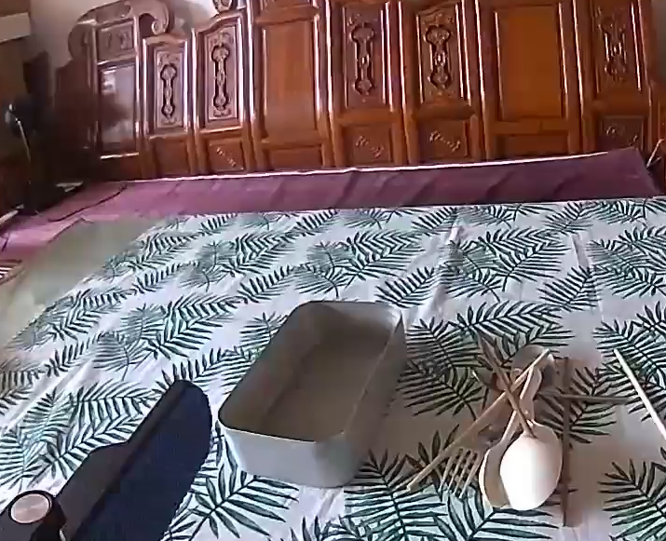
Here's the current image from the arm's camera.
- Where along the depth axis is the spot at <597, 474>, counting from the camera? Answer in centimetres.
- about 39.6 cm
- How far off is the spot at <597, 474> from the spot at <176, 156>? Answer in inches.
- about 68.0 in
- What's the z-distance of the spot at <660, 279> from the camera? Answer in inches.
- about 24.1 in
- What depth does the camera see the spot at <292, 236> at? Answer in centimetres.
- about 93.7 cm
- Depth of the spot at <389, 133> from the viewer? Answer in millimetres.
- about 1578 mm
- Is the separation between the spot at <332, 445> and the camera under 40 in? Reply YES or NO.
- YES
